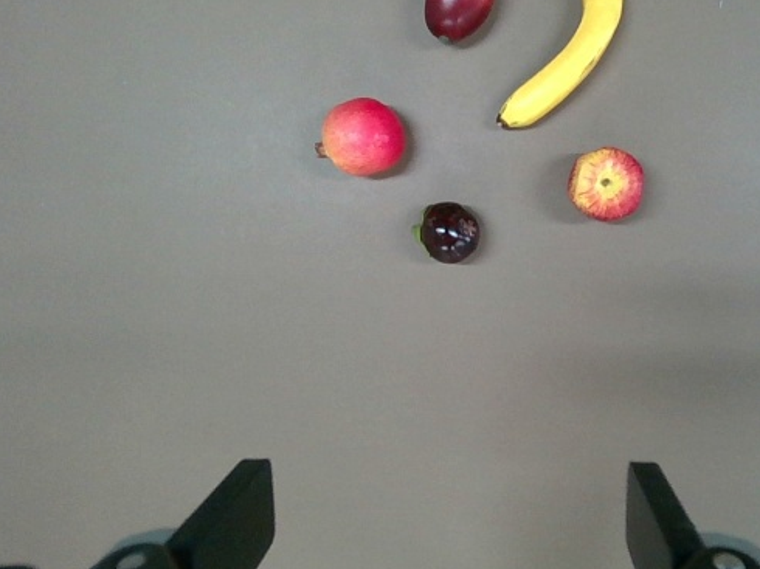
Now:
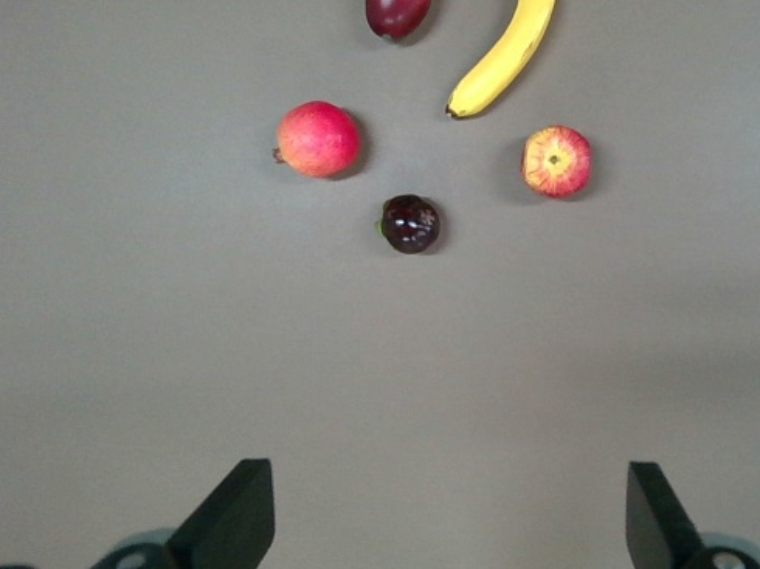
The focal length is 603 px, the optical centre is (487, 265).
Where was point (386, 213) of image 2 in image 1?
[427, 220]
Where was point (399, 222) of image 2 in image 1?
[439, 230]
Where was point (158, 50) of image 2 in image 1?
[206, 28]
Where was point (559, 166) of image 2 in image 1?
[610, 190]
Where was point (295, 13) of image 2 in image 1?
[350, 4]
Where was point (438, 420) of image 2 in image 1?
[457, 434]
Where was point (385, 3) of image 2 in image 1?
[446, 4]
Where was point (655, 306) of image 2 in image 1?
[690, 339]
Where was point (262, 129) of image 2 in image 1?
[305, 120]
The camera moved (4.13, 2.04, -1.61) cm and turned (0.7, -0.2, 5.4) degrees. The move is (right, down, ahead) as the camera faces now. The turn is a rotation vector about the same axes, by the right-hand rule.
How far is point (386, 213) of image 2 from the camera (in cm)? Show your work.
In image 1: (427, 220)
Lens distortion: small
Without the rotation = (427, 220) rotated by (-0.7, 0.2, -5.4) degrees = (426, 233)
Parallax in x = 426 - 386 = 40 px
Pixels from centre = 426 - 487 = -61 px
Depth = (focal length · move right - pixels from centre · move ahead) / parallax = (603 · 4.13 - (-61) · (-1.61)) / 40 = (2490.39 - 98.21) / 40 = 2392.18 / 40 = 59.8 cm
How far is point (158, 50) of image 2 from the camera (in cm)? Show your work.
In image 1: (206, 28)
Lens distortion: small
Without the rotation = (206, 28) rotated by (-0.7, 0.2, -5.4) degrees = (189, 64)
Parallax in x = 189 - 158 = 31 px
Pixels from centre = 189 - 487 = -298 px
Depth = (focal length · move right - pixels from centre · move ahead) / parallax = (603 · 4.13 - (-298) · (-1.61)) / 31 = (2490.39 - 479.78) / 31 = 2010.61 / 31 = 64.9 cm
